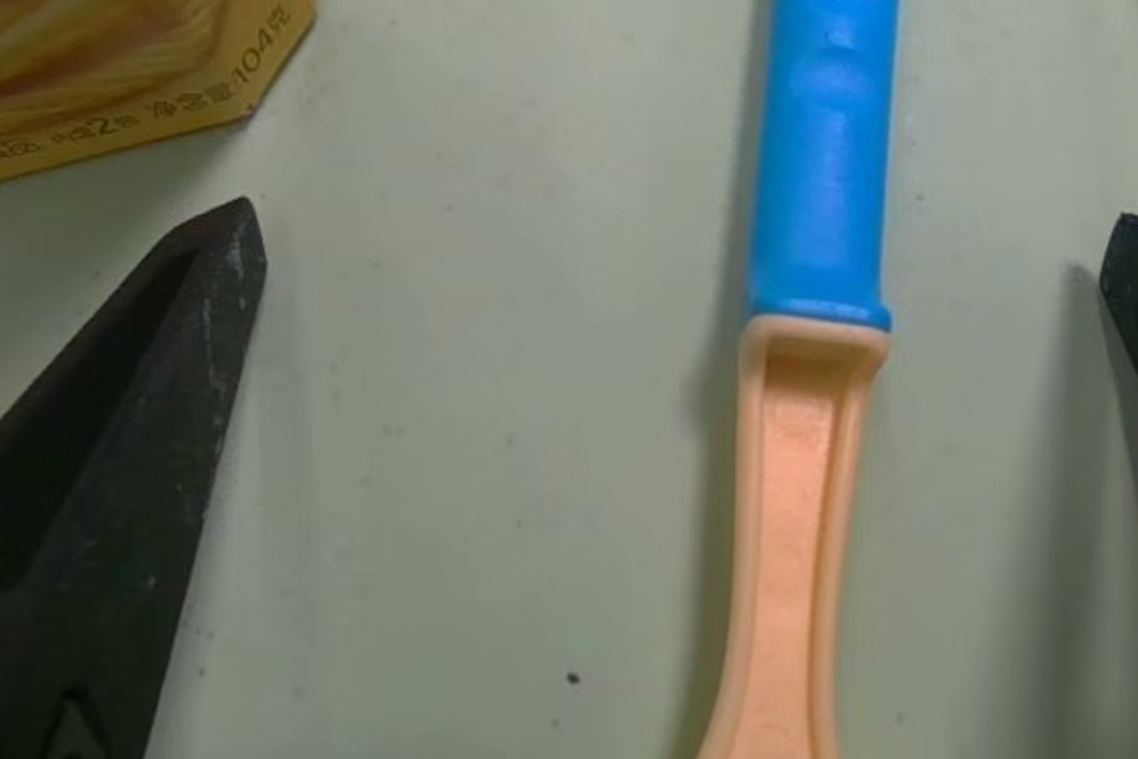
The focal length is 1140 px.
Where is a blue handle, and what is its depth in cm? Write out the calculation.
Location: (821, 184)
Edges: (772, 28), (895, 32)
Apparent span = √((895 - 772)² + (32 - 28)²) = 123 px
Physical span ≈ 1.4 cm
Depth = focal length × physical span / apparent span = 1140 × 1.4 / 123 = 13.0 cm
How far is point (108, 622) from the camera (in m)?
0.081
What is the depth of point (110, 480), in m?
0.082
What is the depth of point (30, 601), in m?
0.073
